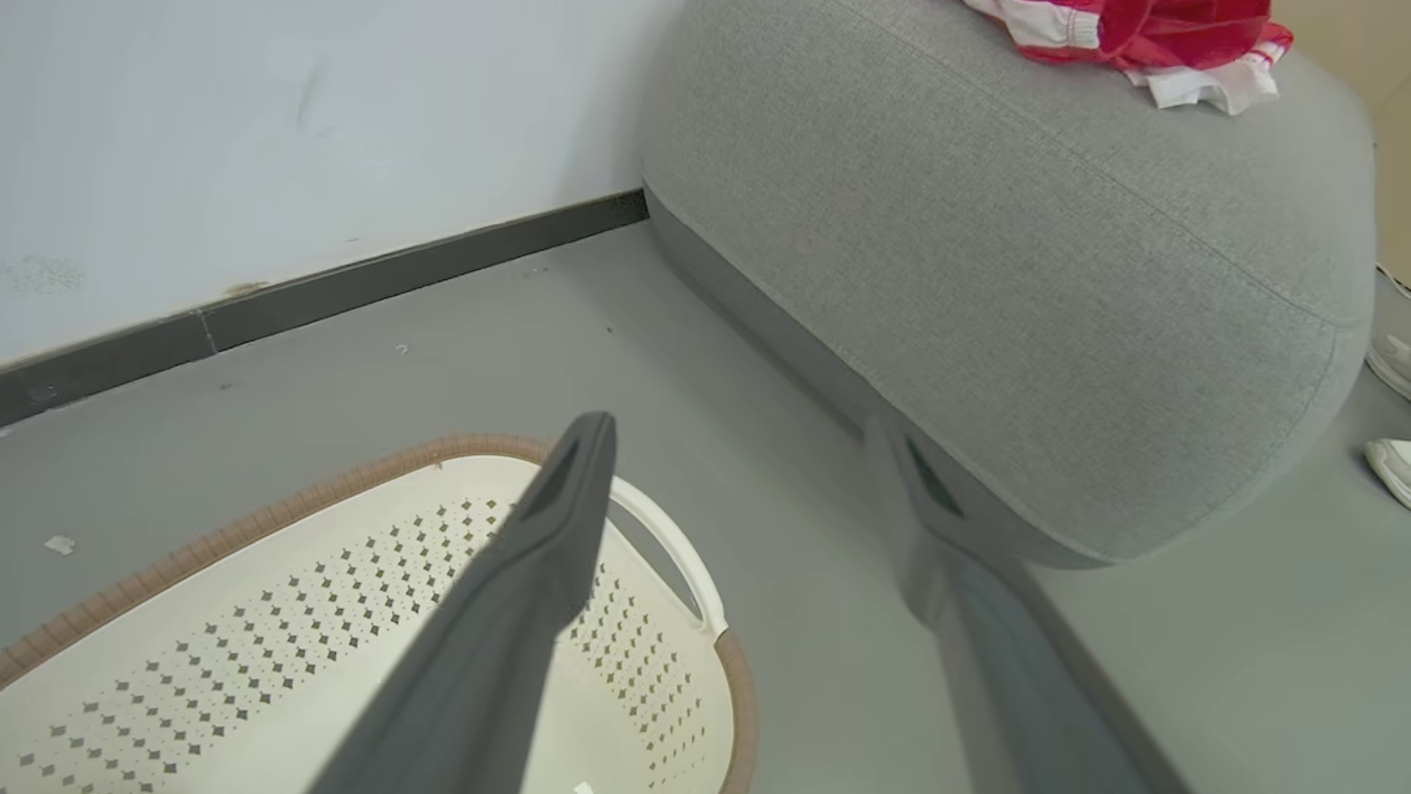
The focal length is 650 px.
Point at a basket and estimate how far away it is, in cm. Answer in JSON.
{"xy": [246, 699], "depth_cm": 31.5}
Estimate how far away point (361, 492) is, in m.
0.296
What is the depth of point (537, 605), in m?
0.074
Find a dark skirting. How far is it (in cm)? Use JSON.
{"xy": [314, 295], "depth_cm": 51.0}
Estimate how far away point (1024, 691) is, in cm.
6.2
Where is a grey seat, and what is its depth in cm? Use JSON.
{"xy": [1028, 256], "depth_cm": 39.4}
